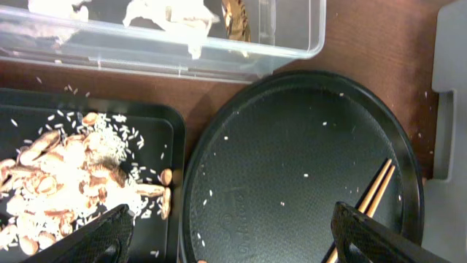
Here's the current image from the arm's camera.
<question>Relative to where the hand is now, is the shallow black tray located at (26, 106) left or right?</question>
<answer>left</answer>
<question>how far away is the shallow black tray located at (26, 106) from the camera in this shot
(Unit: inches) Don't use digits.</question>
<answer>nine inches</answer>
